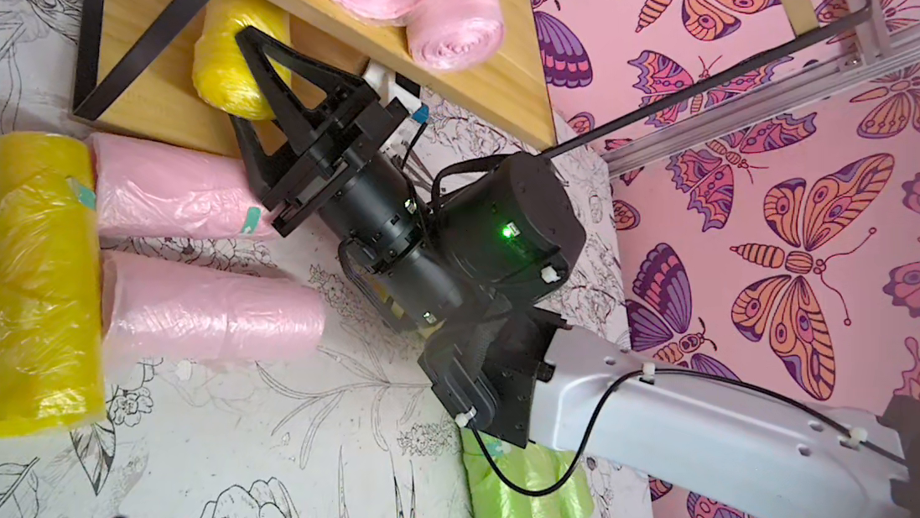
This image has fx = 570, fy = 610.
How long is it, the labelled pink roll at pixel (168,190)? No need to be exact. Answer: approx. 9 centimeters
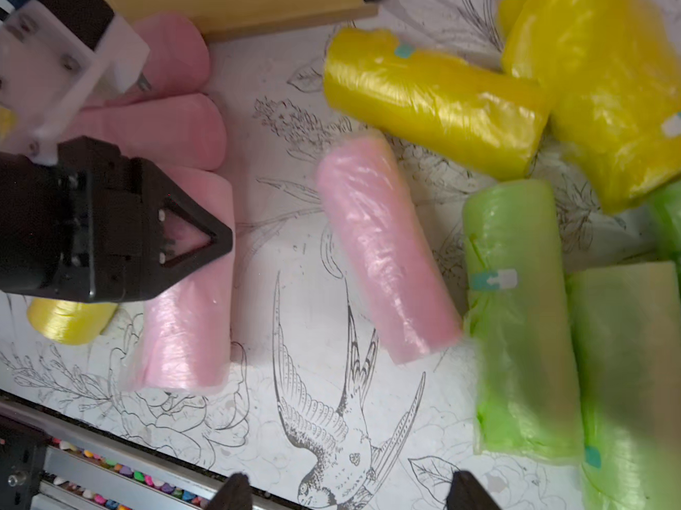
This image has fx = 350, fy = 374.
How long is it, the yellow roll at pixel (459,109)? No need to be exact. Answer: approx. 14 centimeters
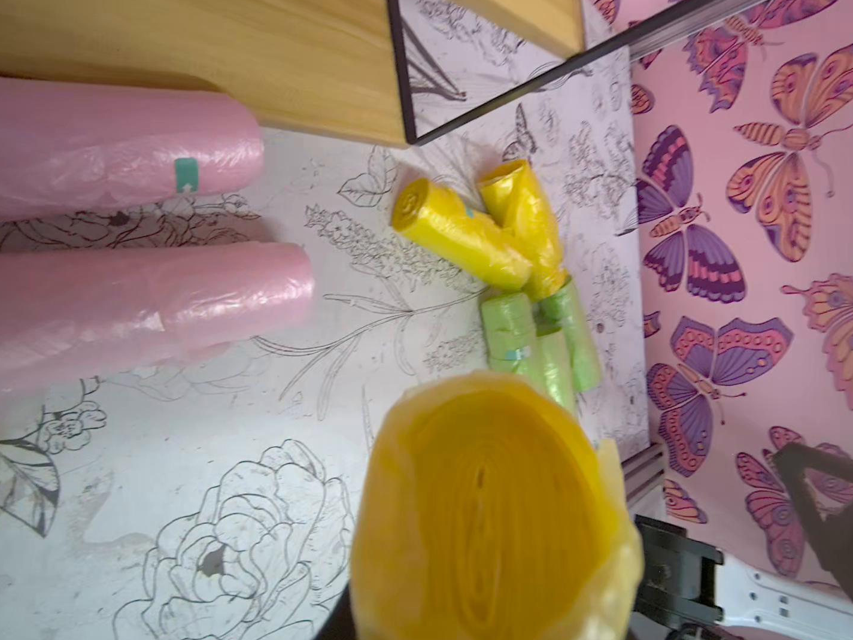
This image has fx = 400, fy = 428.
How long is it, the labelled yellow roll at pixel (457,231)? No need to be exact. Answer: approx. 14 centimeters
